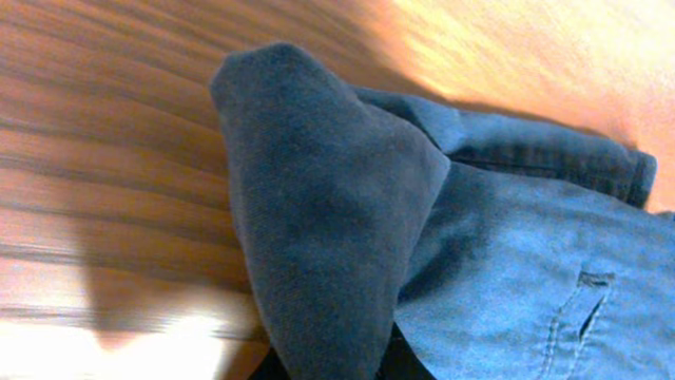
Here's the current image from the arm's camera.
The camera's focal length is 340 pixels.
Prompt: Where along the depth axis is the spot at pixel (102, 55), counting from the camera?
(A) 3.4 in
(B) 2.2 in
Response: (A)

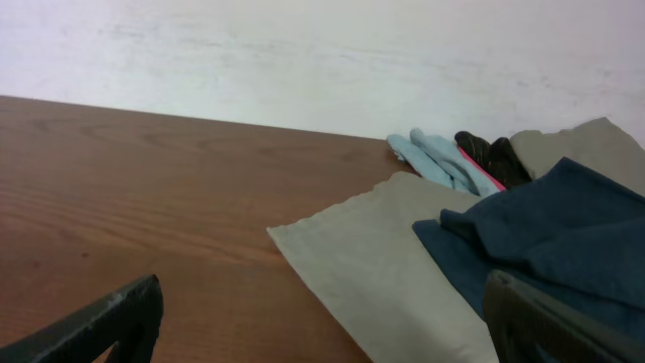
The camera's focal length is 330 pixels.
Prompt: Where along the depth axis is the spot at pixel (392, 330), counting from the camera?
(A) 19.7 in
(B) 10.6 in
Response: (B)

